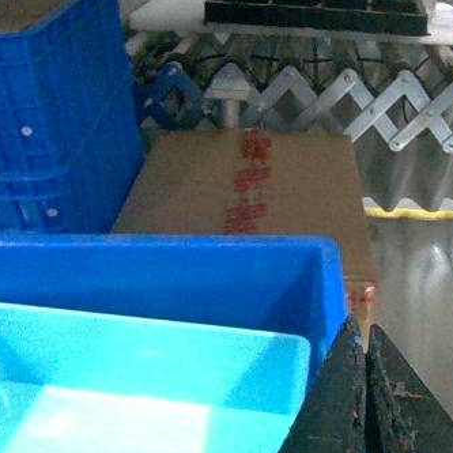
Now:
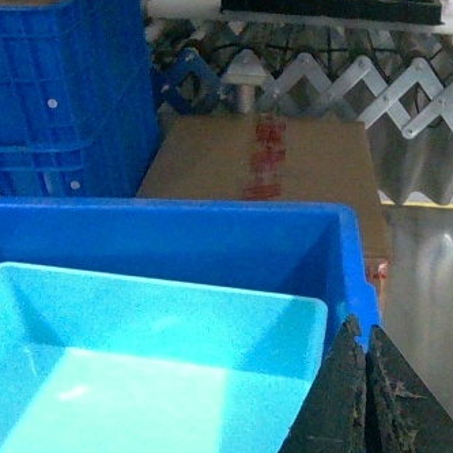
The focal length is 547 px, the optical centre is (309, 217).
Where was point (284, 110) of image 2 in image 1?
[270, 124]
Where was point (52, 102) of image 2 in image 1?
[26, 130]
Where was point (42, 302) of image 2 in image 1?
[17, 341]
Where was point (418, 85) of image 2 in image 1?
[405, 97]
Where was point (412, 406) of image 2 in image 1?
on the gripper
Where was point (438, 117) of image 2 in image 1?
[425, 129]
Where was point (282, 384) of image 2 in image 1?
[265, 420]
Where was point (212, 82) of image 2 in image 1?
[196, 96]
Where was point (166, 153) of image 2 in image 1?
[149, 171]
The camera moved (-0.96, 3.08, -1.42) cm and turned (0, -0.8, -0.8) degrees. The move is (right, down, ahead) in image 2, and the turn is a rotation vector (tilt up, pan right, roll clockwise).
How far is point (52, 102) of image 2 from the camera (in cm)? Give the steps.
Same point in image 1: (26, 130)
Lens distortion: small
Without the rotation = (26, 130) rotated by (0, 0.8, 0.8) degrees = (37, 127)
Shift in y = 127 - 102 = 25 px
Pixels from centre = 127 - 217 = -90 px
Depth = (focal length * move down - pixels from centre * move ahead) / shift = (547 * 3.08 - (-90) * (-1.42)) / 25 = (1684.76 - 127.8) / 25 = 1556.96 / 25 = 62.3 cm
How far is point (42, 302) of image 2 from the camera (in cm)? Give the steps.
Same point in image 1: (17, 341)
Lens distortion: small
Without the rotation = (17, 341) rotated by (0, 0.8, 0.8) degrees = (25, 336)
Shift in y = 336 - 302 = 34 px
Pixels from centre = 336 - 217 = 119 px
Depth = (focal length * move down - pixels from centre * move ahead) / shift = (547 * 3.08 - 119 * (-1.42)) / 34 = (1684.76 - (-168.98)) / 34 = 1853.74 / 34 = 54.5 cm
